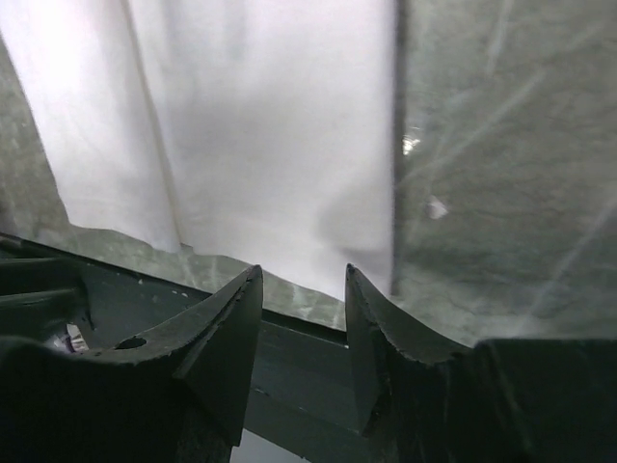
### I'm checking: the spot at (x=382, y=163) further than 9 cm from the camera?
yes

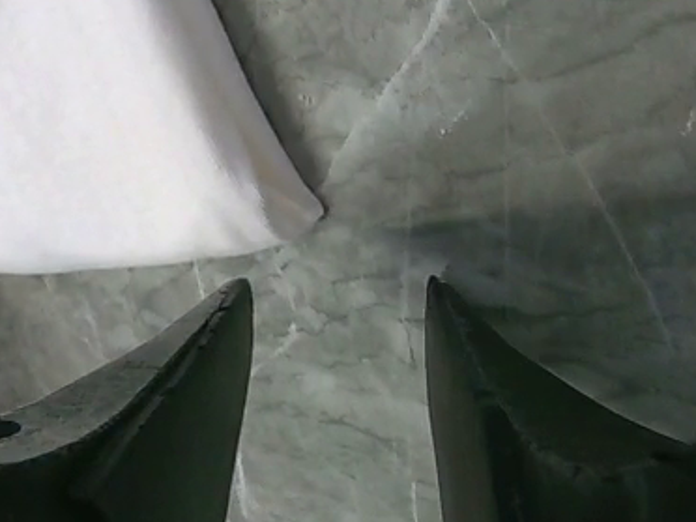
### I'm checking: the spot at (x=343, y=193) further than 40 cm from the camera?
no

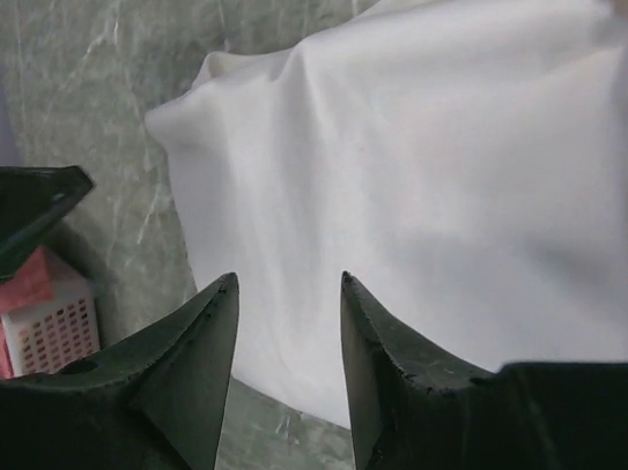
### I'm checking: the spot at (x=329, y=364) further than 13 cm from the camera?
yes

